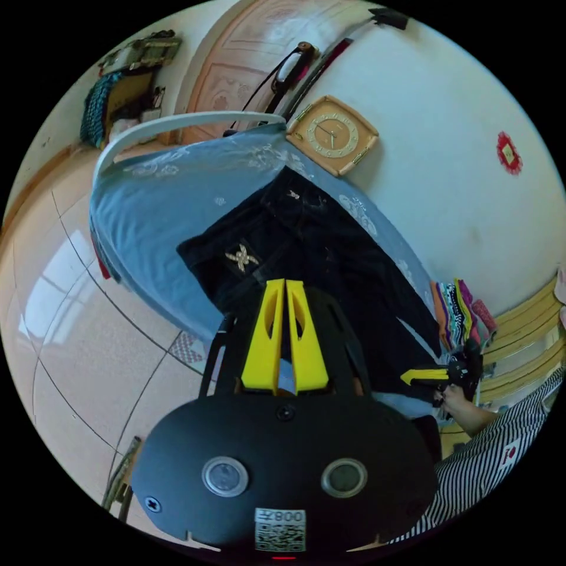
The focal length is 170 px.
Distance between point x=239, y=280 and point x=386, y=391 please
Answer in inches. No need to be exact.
17 in
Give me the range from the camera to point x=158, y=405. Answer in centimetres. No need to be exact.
45 cm
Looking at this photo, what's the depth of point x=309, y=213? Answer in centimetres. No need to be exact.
40 cm
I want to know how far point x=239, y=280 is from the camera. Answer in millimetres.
237 mm
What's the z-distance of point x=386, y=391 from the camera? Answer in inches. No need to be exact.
13 in
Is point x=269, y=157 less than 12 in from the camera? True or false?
false
